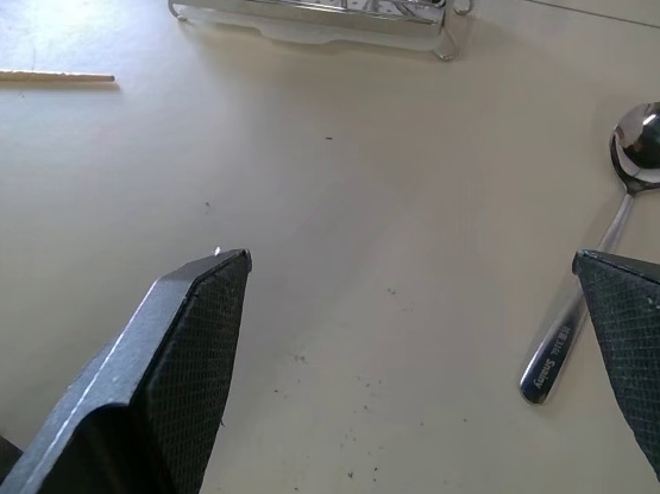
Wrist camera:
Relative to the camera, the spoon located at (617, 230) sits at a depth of 22.2 centimetres.
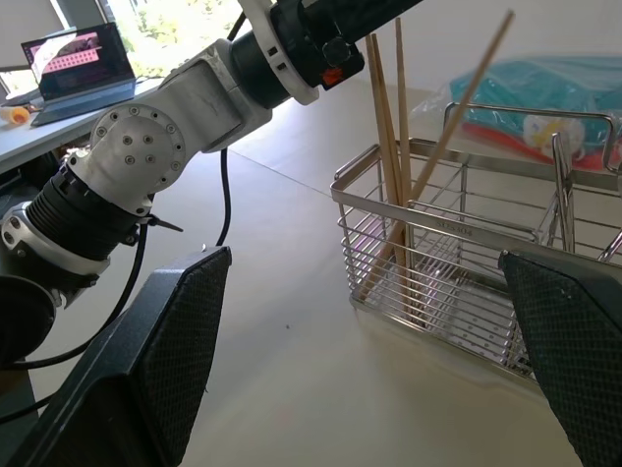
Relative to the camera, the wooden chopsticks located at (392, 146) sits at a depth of 31.3 centimetres.
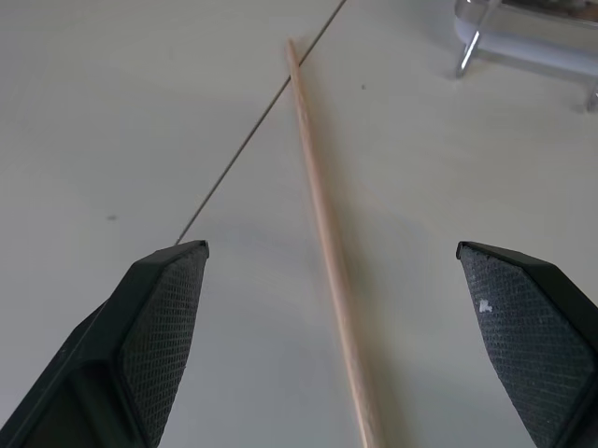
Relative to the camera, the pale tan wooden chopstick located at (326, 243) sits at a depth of 14.6 centimetres.
